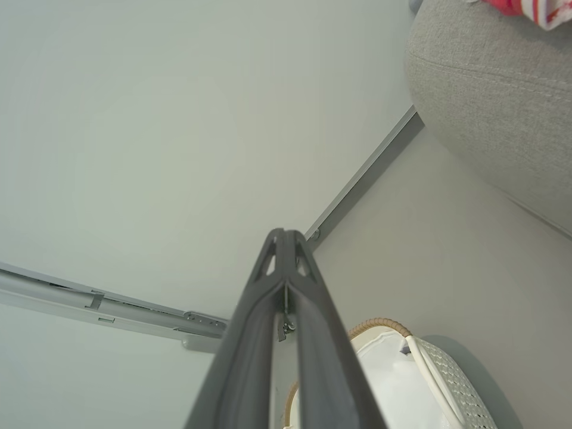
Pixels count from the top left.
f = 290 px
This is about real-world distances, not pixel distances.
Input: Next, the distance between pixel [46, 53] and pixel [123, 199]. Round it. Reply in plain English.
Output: Approximately 12 inches.
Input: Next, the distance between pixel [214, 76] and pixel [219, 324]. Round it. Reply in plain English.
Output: Approximately 29 inches.
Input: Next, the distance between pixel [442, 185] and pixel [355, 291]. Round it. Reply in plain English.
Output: Approximately 12 inches.
